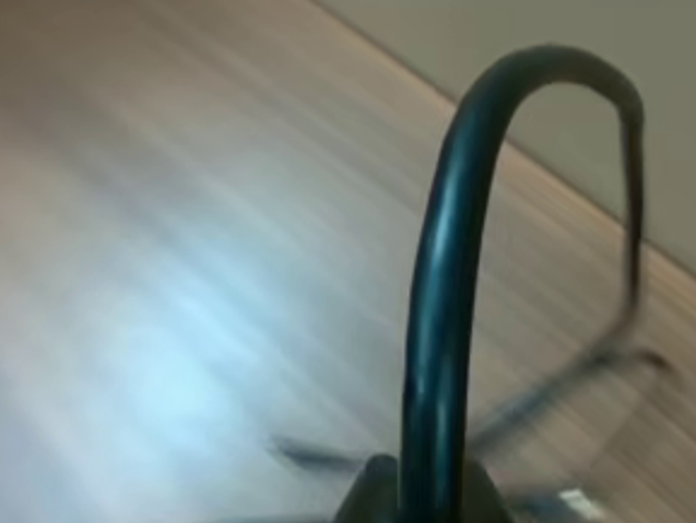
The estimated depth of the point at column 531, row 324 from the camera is 20.6in.
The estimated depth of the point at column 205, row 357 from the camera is 21.1in.
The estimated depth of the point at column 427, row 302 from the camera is 3.3in.
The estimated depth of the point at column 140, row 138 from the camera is 25.3in.
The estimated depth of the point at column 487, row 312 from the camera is 20.9in.
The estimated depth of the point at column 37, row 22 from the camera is 28.7in.
